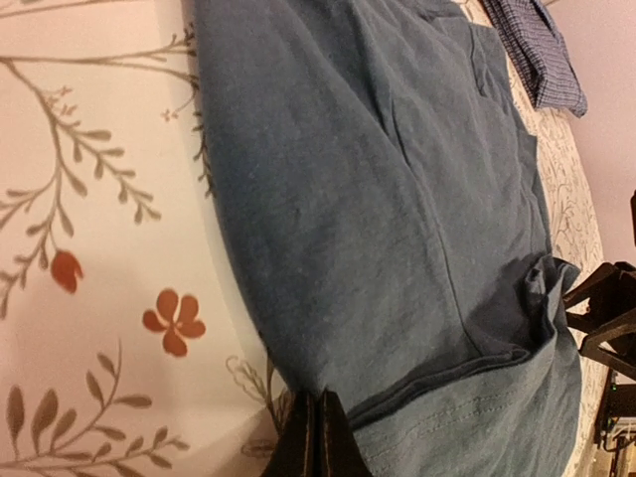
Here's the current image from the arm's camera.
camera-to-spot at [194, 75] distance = 10 centimeters.
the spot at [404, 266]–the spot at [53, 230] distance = 12 centimeters.
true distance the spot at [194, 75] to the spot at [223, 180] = 4 centimeters.
